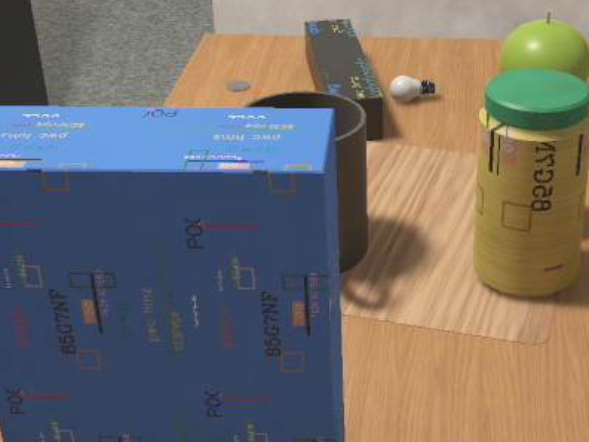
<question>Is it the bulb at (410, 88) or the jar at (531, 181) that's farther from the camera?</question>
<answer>The bulb</answer>
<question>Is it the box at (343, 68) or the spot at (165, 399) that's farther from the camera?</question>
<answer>The box at (343, 68)</answer>
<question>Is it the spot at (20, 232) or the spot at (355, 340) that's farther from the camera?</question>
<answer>The spot at (355, 340)</answer>
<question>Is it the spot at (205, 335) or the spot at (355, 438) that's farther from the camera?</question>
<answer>The spot at (355, 438)</answer>
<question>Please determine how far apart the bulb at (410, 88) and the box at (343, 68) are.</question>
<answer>6.6 centimetres</answer>
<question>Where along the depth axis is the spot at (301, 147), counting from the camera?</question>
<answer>45.2 centimetres</answer>
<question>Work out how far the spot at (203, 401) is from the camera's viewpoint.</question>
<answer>49.8 centimetres</answer>
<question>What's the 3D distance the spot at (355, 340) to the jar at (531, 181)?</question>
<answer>15.0 centimetres</answer>
